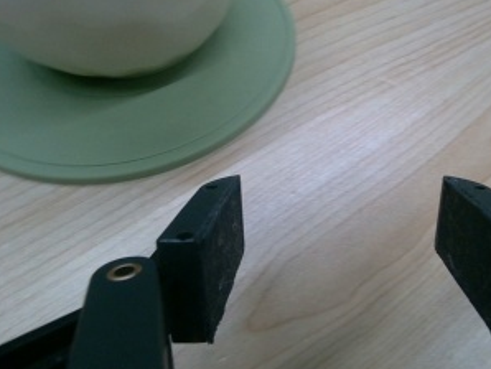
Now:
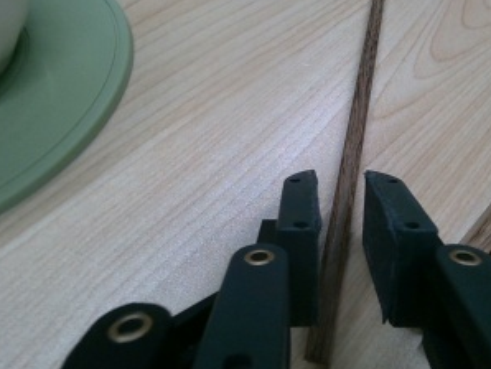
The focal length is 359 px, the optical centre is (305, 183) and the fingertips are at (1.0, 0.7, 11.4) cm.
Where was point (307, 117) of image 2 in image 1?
[442, 125]
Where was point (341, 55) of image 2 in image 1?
[473, 75]
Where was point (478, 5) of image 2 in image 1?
out of view
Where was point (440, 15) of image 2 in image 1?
out of view
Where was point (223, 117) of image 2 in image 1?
[371, 113]
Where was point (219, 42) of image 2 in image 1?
[367, 47]
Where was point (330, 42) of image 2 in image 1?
[463, 62]
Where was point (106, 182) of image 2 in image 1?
[276, 148]
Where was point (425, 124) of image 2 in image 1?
out of view
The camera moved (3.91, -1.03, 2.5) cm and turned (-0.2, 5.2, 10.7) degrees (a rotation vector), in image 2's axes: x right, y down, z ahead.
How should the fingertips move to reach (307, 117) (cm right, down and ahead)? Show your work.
Match in image 1: (442, 125)
Lens distortion: small
Without the rotation = (442, 125) rotated by (0.2, -5.2, -10.7) degrees = (393, 105)
Disparity in x = 393 - 307 = 86 px
Pixels from centre = 393 - 305 = 88 px
Depth = (focal length * move right - pixels from centre * move ahead) / disparity = (359 * 3.91 - 88 * 2.5) / 86 = (1403.69 - 220) / 86 = 1183.69 / 86 = 13.8 cm
Right of the camera = (x - centre x) * depth / focal length = (307 - 305) * 13.8 / 359 = 0.1 cm
Down from the camera = (y - centre y) * depth / focal length = (117 - 183) * 13.8 / 359 = -2.5 cm
Offset = (right, down, depth) - fingertips = (0.1, -2.5, 13.8) - (1.0, 0.7, 11.4) = (-0.9, -3.2, 2.4) cm
Is that point where the fingertips would close? no
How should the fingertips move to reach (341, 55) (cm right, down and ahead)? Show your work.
Match in image 1: (473, 75)
Lens distortion: small
Without the rotation = (473, 75) rotated by (0.2, -5.2, -10.7) degrees = (413, 52)
Disparity in x = 413 - 341 = 72 px
Pixels from centre = 413 - 305 = 108 px
Depth = (focal length * move right - pixels from centre * move ahead) / disparity = (359 * 3.91 - 108 * 2.5) / 72 = (1403.69 - 270) / 72 = 1133.69 / 72 = 15.7 cm
Right of the camera = (x - centre x) * depth / focal length = (341 - 305) * 15.7 / 359 = 1.6 cm
Down from the camera = (y - centre y) * depth / focal length = (55 - 183) * 15.7 / 359 = -5.6 cm
Offset = (right, down, depth) - fingertips = (1.6, -5.6, 15.7) - (1.0, 0.7, 11.4) = (0.6, -6.3, 4.3) cm
Is that point where the fingertips would close? no
